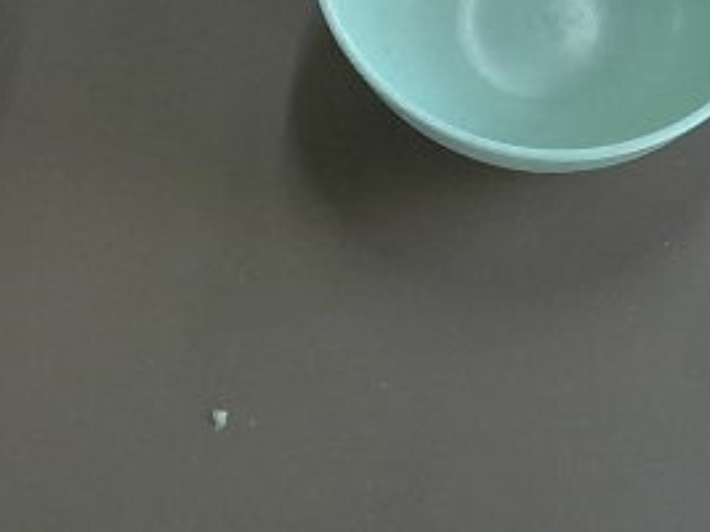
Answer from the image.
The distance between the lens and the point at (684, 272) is 36.0 cm.
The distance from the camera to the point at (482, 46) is 37.1 cm.
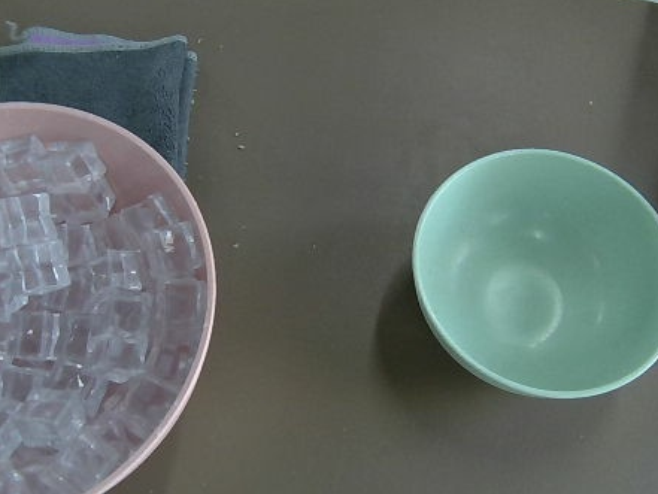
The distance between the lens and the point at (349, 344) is 38.8 cm.
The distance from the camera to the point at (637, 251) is 36.8 cm.
